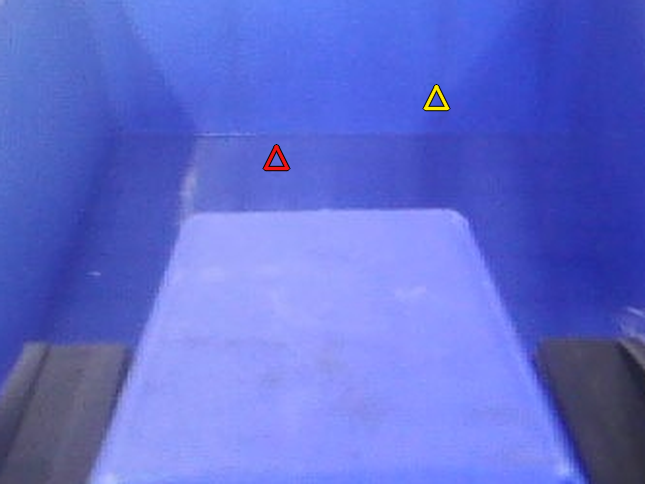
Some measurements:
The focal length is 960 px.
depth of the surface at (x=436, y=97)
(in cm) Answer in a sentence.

The camera sees the surface at (x=436, y=97) at a depth of 63.3 cm.

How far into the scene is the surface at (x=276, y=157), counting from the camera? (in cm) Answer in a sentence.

The image puts the surface at (x=276, y=157) at a depth of 63.4 cm.

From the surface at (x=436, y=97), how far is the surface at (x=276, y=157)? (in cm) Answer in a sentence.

The distance from the surface at (x=436, y=97) to the surface at (x=276, y=157) is 11.5 cm.

